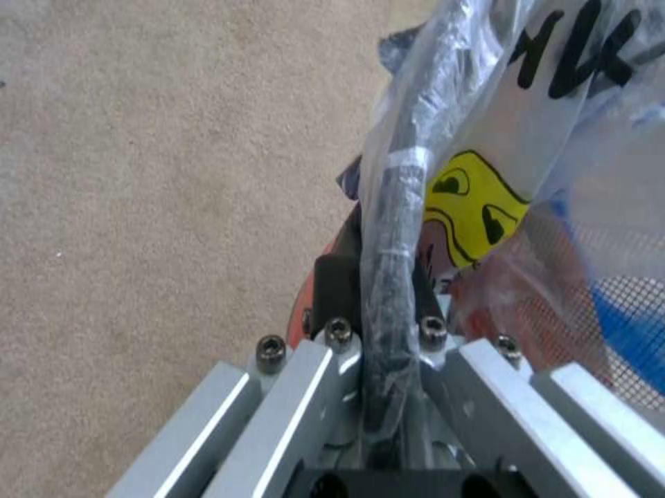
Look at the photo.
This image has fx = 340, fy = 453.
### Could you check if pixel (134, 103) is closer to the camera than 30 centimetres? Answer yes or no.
No.

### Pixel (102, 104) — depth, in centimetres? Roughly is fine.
45 centimetres.

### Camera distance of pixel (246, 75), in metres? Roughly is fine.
0.53 metres.

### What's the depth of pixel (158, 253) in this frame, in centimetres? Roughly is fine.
41 centimetres.

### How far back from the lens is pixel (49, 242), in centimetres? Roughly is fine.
38 centimetres.

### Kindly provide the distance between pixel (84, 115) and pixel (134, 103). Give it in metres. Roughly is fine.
0.06 metres.

